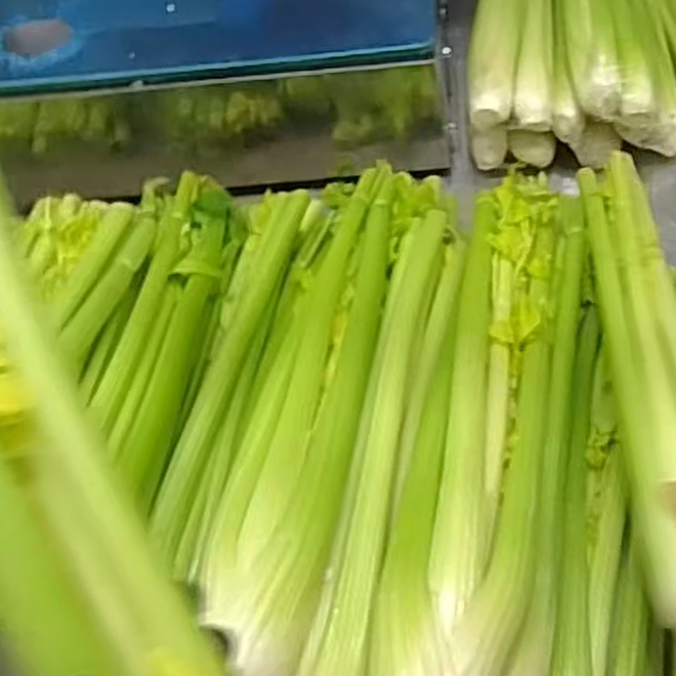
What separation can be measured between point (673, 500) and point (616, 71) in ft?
1.412

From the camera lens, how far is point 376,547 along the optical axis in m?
0.475

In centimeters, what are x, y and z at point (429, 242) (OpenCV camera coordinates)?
(7.5, -7.7, 64.2)

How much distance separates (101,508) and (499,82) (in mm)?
566

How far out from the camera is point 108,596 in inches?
12.63

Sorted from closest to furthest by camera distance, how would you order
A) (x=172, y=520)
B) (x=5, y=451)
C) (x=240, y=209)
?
(x=5, y=451) < (x=172, y=520) < (x=240, y=209)

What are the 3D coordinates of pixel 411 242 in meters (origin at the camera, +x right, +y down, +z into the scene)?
(0.060, -0.077, 0.646)

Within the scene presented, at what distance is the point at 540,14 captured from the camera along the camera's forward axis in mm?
801

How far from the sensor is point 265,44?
739 millimetres

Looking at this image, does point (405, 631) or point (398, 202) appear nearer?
point (405, 631)

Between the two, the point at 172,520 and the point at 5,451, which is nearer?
the point at 5,451

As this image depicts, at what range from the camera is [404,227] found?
2.155ft

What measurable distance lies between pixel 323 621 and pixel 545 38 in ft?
1.960

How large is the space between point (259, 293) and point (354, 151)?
25.8 centimetres

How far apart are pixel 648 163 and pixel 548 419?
0.389 meters

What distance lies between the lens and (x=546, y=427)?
1.723ft

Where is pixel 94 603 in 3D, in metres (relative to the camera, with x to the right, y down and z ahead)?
(-0.083, 0.093, 0.320)

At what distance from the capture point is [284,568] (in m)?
0.453

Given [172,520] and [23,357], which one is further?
[172,520]

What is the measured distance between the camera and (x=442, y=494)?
1.573 ft

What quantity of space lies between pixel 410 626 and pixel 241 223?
0.385 meters

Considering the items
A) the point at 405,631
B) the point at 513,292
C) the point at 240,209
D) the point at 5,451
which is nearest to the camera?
the point at 5,451

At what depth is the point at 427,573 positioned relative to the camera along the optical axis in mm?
444
